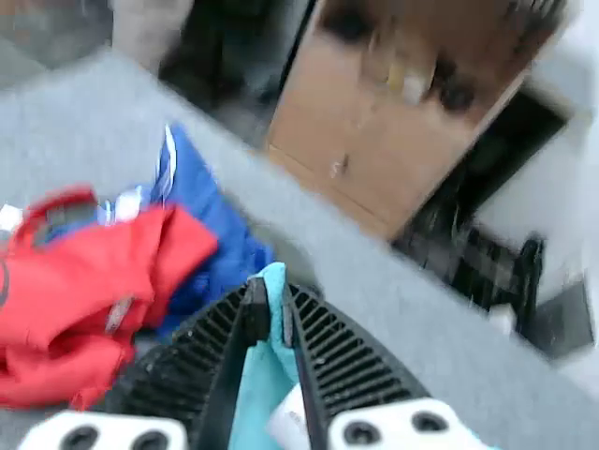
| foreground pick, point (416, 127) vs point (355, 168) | point (416, 127) |
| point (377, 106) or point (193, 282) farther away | point (377, 106) |
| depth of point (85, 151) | 56.6cm |
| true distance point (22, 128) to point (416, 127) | 84.8cm |
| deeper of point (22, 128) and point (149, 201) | point (22, 128) |
